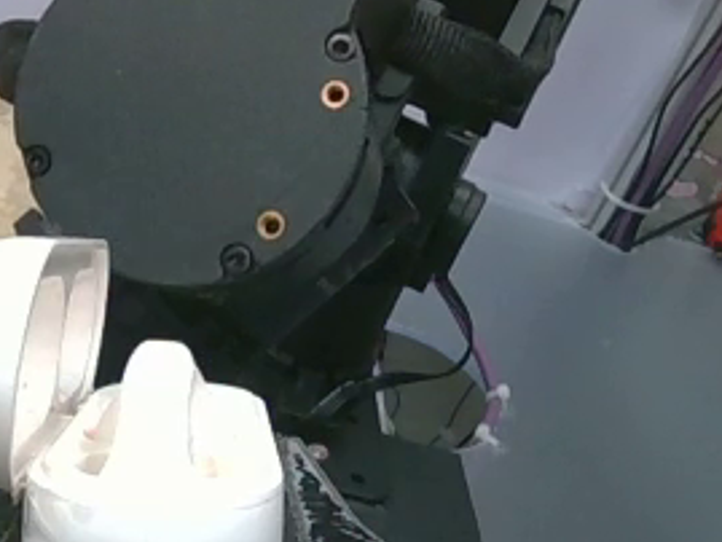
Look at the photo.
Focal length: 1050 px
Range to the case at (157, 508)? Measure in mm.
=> Roughly 87 millimetres
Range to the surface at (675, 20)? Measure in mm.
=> Roughly 751 millimetres
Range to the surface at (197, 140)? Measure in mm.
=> Roughly 157 millimetres
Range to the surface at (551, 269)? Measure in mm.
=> Roughly 720 millimetres
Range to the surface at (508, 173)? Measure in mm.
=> Roughly 805 millimetres
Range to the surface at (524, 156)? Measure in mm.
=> Roughly 799 millimetres
